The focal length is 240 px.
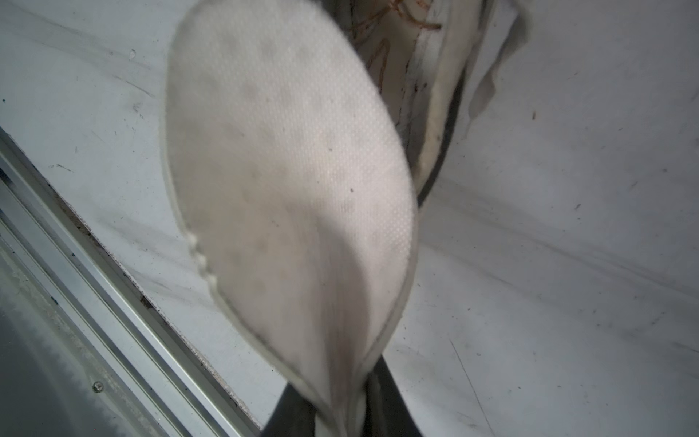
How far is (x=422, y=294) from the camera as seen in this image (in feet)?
0.578

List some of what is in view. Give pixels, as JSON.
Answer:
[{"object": "white insole", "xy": [288, 181]}]

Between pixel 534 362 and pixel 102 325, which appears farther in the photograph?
pixel 102 325

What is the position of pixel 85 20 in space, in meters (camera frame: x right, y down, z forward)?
(-0.210, -0.152, 0.201)

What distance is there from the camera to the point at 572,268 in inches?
6.31

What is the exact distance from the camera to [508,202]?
163mm

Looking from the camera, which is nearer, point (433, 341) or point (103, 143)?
point (433, 341)

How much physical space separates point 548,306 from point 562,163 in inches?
3.46

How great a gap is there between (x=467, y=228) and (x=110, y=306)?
0.997 feet

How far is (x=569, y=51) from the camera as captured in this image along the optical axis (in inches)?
6.02

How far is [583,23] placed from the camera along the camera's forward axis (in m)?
0.151

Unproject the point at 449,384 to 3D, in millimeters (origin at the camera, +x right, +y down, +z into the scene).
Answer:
(80, 113, 177)

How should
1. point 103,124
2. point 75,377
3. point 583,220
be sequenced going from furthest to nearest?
point 75,377 > point 103,124 > point 583,220

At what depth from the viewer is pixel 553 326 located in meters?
0.164

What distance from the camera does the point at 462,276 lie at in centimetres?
17.1

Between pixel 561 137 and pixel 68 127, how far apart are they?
38.1 cm

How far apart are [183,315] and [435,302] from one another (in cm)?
20.4

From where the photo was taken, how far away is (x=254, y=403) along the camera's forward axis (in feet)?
0.663
